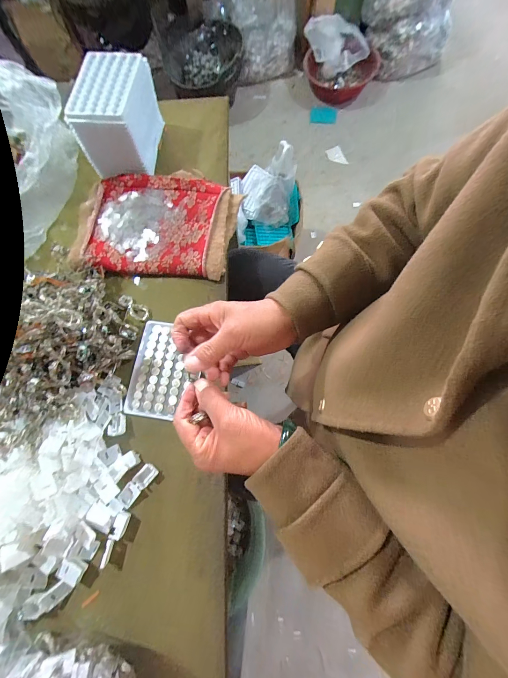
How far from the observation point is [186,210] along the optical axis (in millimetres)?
434

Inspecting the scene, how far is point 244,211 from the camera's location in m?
0.930

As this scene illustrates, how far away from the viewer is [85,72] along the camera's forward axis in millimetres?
405

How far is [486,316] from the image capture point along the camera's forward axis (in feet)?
0.401

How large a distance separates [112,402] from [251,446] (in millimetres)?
227

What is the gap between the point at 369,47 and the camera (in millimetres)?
1315

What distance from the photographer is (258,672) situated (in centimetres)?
79.1

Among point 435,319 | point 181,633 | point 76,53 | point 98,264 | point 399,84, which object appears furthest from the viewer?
point 399,84

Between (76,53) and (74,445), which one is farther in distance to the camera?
(76,53)

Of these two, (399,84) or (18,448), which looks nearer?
(18,448)

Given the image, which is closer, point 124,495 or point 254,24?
point 124,495

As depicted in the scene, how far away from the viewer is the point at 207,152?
1.581 ft

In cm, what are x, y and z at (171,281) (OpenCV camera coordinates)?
(-12.4, -8.5, 41.8)

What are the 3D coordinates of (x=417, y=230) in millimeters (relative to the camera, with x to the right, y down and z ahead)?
(166, -110, 285)

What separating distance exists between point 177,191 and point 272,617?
1196 millimetres

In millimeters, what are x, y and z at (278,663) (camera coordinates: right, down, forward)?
(73, 956, 809)

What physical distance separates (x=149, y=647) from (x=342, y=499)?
282mm

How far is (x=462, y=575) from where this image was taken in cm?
15.2

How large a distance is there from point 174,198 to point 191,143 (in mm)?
132

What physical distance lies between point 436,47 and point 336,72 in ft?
1.488

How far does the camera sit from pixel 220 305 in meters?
0.289

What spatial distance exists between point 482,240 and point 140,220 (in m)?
0.424

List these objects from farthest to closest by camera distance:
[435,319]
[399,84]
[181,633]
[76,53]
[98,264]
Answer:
[399,84], [76,53], [98,264], [181,633], [435,319]
